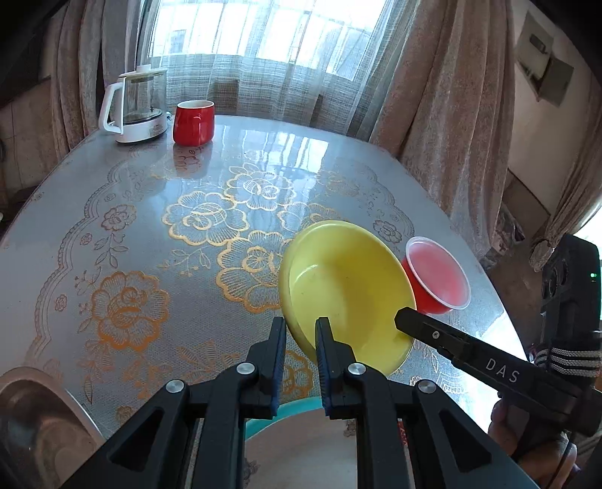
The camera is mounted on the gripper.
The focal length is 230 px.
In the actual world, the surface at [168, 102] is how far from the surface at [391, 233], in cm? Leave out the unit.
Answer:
92.1
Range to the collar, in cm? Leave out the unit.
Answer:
not visible
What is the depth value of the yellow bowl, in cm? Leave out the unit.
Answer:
18.5
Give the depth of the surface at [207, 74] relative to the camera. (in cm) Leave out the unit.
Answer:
61.3
